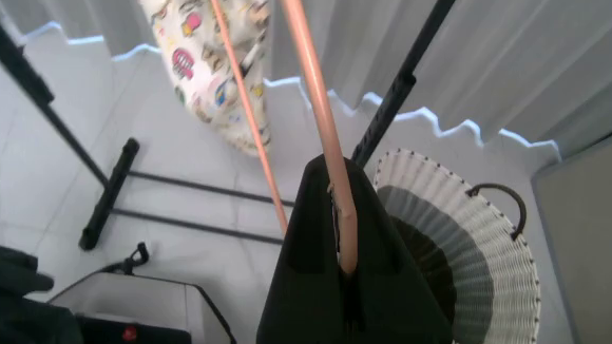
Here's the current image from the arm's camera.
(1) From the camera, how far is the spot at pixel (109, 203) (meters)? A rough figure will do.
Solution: 1.10
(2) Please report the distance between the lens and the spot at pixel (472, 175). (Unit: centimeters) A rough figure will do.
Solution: 147
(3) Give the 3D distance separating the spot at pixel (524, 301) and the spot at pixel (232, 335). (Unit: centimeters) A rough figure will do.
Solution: 77
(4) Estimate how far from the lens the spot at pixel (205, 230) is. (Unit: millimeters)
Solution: 1133
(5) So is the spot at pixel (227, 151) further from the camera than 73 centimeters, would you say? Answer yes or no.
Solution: Yes
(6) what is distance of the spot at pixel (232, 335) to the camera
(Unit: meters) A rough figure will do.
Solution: 1.00
